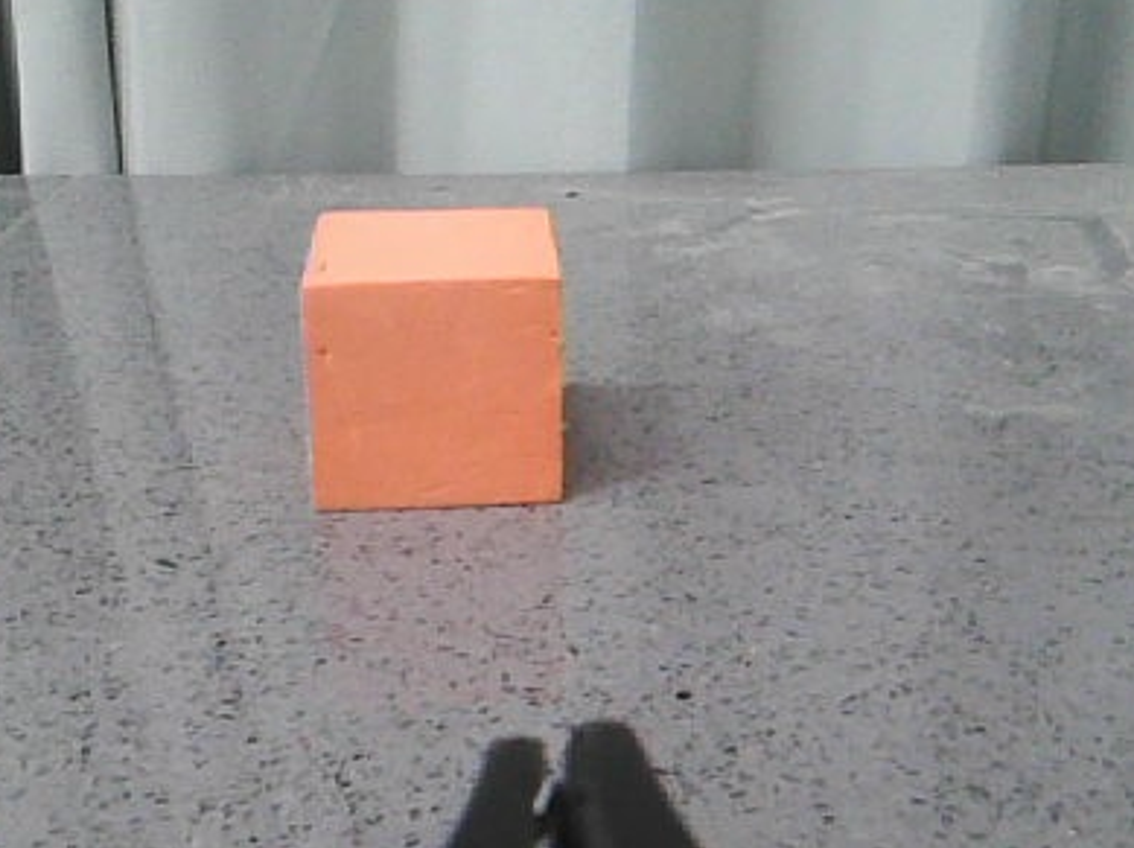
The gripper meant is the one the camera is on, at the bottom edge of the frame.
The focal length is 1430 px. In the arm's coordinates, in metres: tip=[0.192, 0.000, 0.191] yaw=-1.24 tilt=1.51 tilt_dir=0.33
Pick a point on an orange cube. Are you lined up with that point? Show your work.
Orange cube: pixel (438, 356)
Going straight down, the gripper lands: below the image
Error right in the image: about -0.035 m
Error up in the image: about 0.222 m
Image right, in the arm's axes = (cos(yaw), sin(yaw)) = (cos(-1.24), sin(-1.24)) = (0.325, -0.946)
Image up, in the arm's axes = (-sin(yaw), cos(yaw)) = (0.946, 0.325)
Move = error right * image right + error up * image up = -0.035 * (0.325, -0.946) + 0.222 * (0.946, 0.325) = (0.199, 0.105) m
Target = tip + move = (0.192, 0.000) + (0.199, 0.105) = (0.391, 0.105) m
Length of the move = sqrt(0.199^2 + 0.105^2) = 0.225 m
Lined up (within 0.02 m)? 0.225 >= 0.02, so no
